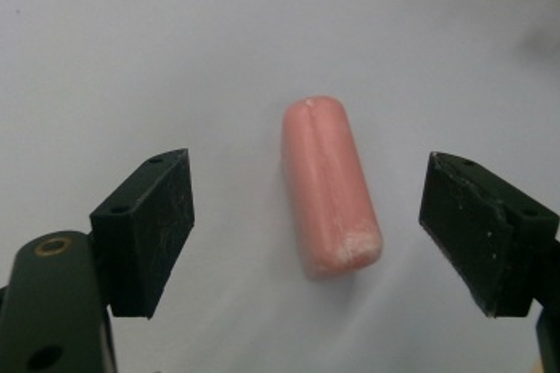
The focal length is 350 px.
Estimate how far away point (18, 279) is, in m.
0.06
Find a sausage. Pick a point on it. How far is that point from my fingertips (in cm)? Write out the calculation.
Where the fingertips would meet: at (316, 188), depth ≈ 11.2 cm
Sausage: at (331, 187), depth ≈ 14.0 cm
Forward = object depth − fingertip depth = 14.0 − 11.2 = 2.8 cm
Right of the fingertips ≈ 0.8 cm
Down from the fingertips ≈ 0.0 cm
Distance = √(forward² + right² + down²) = √(2.8² + 0.8² + 0.0²) = 2.9 cm
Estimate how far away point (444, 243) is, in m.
0.10
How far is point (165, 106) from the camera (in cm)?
21.2
